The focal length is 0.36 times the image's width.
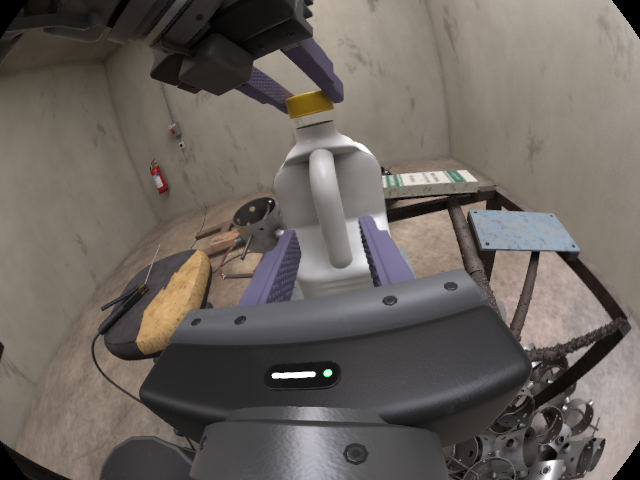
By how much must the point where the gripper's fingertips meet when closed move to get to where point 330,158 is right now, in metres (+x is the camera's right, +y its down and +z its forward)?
(0.002, -0.072, 0.014)

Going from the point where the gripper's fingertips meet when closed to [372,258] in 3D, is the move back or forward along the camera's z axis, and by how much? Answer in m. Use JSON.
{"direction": "back", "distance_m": 0.071}

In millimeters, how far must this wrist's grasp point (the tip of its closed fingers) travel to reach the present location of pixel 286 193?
85

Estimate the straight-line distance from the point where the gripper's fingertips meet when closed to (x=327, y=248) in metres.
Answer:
0.032

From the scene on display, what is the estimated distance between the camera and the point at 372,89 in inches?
82.34

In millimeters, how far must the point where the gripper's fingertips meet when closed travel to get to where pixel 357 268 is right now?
57

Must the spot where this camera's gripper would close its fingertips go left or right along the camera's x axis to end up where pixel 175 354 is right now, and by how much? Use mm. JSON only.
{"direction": "left", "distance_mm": 55}

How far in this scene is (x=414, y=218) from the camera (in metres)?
1.490

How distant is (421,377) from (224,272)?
1.604m

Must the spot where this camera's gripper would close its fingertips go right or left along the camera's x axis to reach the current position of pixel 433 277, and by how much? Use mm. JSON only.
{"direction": "right", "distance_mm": 31}

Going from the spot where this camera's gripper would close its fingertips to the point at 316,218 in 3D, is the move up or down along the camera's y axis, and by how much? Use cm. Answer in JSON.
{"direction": "up", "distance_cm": 2.1}

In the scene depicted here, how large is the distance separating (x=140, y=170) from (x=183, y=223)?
4.081 feet

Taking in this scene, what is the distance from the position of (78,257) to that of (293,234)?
3073mm

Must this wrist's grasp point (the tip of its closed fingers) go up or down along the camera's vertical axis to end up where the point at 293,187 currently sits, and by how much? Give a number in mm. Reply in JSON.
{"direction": "up", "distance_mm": 53}

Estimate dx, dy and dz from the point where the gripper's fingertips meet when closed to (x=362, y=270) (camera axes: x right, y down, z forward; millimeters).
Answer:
(35, 33, 36)

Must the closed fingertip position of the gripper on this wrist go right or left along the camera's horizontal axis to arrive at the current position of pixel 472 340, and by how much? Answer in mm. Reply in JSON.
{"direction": "right", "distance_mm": 29}

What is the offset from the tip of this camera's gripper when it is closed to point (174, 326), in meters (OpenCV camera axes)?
(-0.363, 0.214, 0.264)

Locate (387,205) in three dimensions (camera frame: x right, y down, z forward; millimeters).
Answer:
(426, -218, 1384)

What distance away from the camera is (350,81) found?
205.4cm

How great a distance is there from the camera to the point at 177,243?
7.004ft
